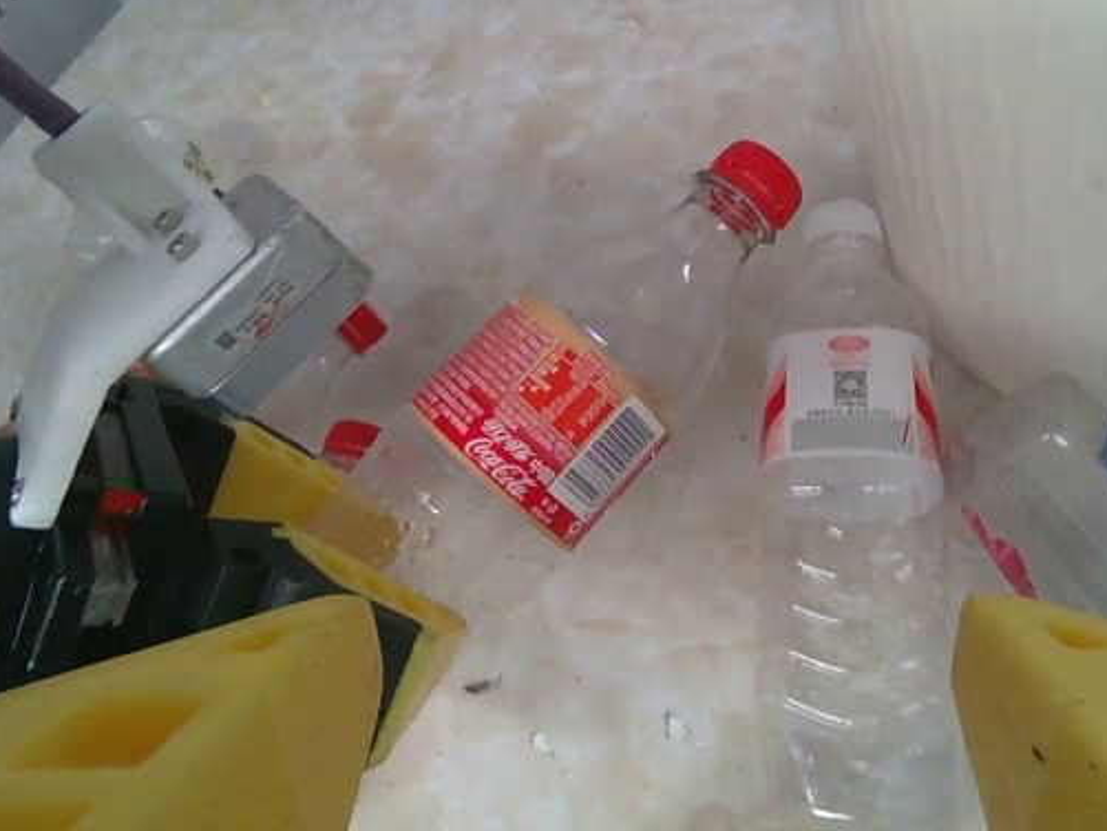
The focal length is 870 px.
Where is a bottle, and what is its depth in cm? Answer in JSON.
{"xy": [854, 615], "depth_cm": 29.4}
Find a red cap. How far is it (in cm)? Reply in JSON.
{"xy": [745, 166], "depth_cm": 25.7}
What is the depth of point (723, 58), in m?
0.494
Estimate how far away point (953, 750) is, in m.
0.278
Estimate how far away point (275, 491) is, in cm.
23.5
